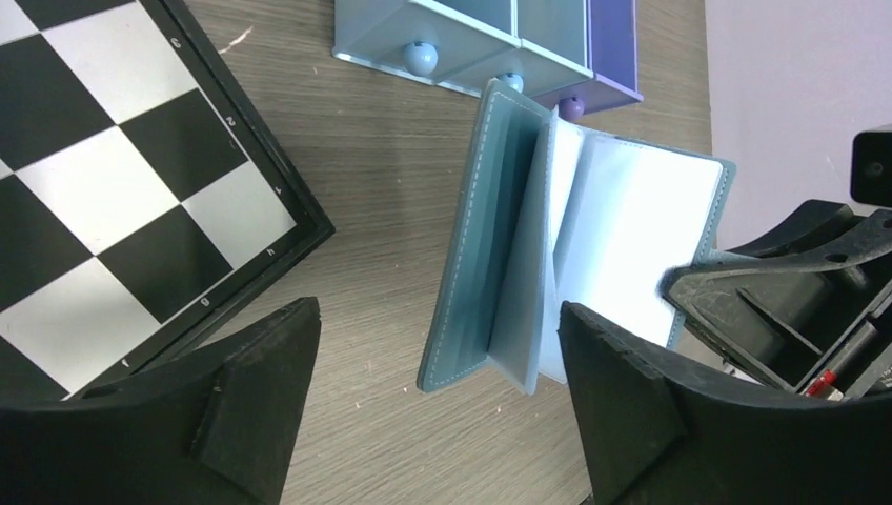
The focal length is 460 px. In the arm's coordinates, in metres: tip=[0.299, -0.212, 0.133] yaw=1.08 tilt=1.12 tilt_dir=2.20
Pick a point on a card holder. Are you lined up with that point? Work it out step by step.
Card holder: pixel (589, 205)
Spot straight below the gripper: (436, 309)
Gap right in the image ≈ 0.066 m
Gap up in the image ≈ 0.040 m
Image right, in the arm's axes = (cos(yaw), sin(yaw)) = (cos(1.08), sin(1.08)) = (0.471, 0.882)
Image up, in the arm's axes = (-sin(yaw), cos(yaw)) = (-0.882, 0.471)
Move = gap right × image right + gap up × image up = 0.066 × (0.471, 0.882) + 0.040 × (-0.882, 0.471) = (-0.004, 0.077) m
New position = tip + move = (0.299, -0.212) + (-0.004, 0.077) = (0.295, -0.135) m
Length of the move = √((-0.004)² + 0.077²) = 0.077 m
Lined up (within 0.02 m)? 0.077 ≥ 0.02, so no
